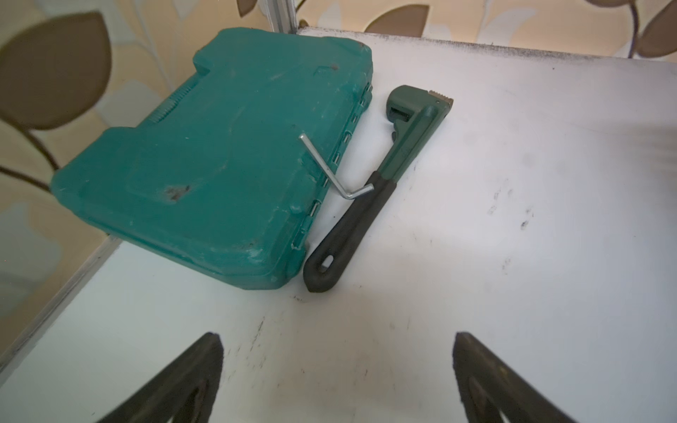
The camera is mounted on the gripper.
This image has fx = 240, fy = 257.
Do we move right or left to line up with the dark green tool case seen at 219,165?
Left, I think.
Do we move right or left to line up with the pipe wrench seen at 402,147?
Right, I think.
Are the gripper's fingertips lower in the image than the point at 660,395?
No.
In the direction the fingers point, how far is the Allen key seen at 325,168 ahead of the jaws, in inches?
Estimated 4.1 in.
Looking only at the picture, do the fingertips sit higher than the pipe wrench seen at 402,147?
No.
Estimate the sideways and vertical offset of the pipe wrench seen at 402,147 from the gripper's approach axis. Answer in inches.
The alignment correction needed for the pipe wrench seen at 402,147 in the gripper's frame is 2.4 in to the right and 1.5 in up.
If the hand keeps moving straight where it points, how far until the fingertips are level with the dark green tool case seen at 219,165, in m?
0.098 m or so.
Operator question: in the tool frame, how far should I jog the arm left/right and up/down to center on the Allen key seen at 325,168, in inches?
The alignment correction needed for the Allen key seen at 325,168 in the gripper's own frame is 0.3 in to the left and 1.4 in up.
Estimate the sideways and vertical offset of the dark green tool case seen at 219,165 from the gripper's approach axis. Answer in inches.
Shift 3.2 in to the left and 1.6 in up.
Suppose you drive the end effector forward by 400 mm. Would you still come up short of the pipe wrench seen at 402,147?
no
